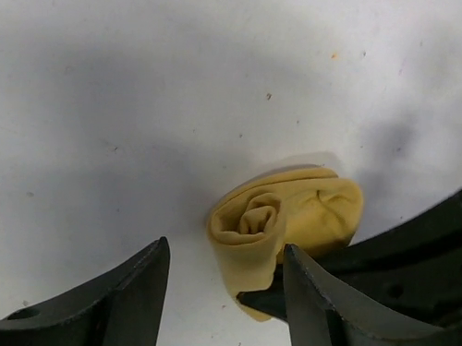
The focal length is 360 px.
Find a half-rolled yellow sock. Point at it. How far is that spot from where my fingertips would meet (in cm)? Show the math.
Where the fingertips would meet: at (225, 250), depth: about 14.9 cm
Half-rolled yellow sock: at (308, 208), depth: about 19.9 cm
Forward = object depth - fingertip depth = 19.9 - 14.9 = 5.0 cm
Right of the fingertips: about 4.3 cm
Down from the fingertips: about -1.7 cm
Distance = sqrt(forward^2 + right^2 + down^2) = sqrt(5.0^2 + 4.3^2 + (-1.7)^2) = 6.8 cm
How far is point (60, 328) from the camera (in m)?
0.06
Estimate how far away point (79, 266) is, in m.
0.16
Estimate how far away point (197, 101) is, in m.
0.16
